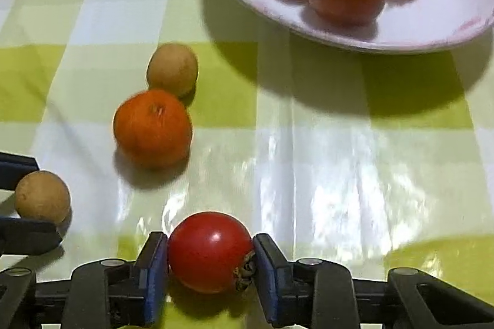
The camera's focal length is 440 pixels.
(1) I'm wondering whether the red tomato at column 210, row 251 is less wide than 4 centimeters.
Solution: yes
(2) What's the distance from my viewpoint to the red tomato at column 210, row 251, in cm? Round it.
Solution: Roughly 13 centimeters.
